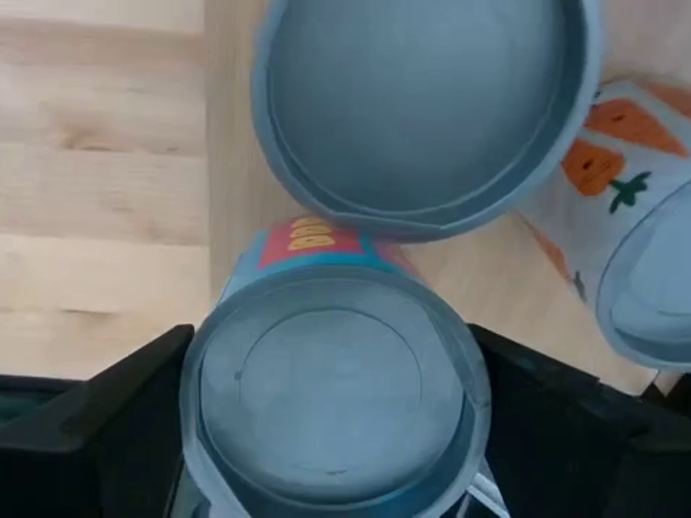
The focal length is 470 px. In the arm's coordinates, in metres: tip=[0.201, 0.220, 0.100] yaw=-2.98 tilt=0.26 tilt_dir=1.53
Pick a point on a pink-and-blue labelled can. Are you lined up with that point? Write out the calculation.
Pink-and-blue labelled can: pixel (336, 393)
Spot straight below the gripper: (332, 341)
Gap right in the picture ≈ 0.000 m
Gap up in the picture ≈ 0.002 m
Picture right, in the arm's axes = (cos(yaw), sin(yaw)) = (cos(-2.98), sin(-2.98)) = (-0.987, -0.161)
Picture up, in the arm's axes = (-sin(yaw), cos(yaw)) = (0.161, -0.987)
Move = gap right * picture right + gap up * picture up = 0.000 * (-0.987, -0.161) + 0.002 * (0.161, -0.987) = (0.000, -0.002) m
Goal = tip + move = (0.201, 0.220) + (0.000, -0.002) = (0.201, 0.218) m
Distance to move = sqrt(0.000^2 + (-0.002)^2) = 0.002 m
Lined up (within 0.02 m)? 0.002 < 0.02, so yes
